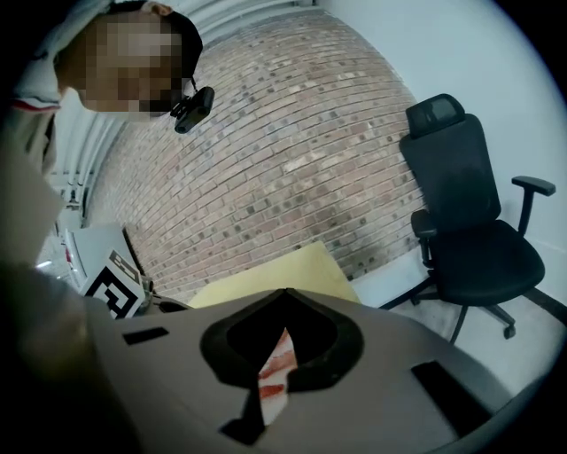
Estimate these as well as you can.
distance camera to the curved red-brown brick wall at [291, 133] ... 61.3 cm
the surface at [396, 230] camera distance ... 65.1 cm
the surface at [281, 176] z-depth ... 66.0 cm
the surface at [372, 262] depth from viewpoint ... 70.0 cm
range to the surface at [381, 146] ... 57.8 cm
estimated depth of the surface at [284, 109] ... 58.8 cm
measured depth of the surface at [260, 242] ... 73.5 cm
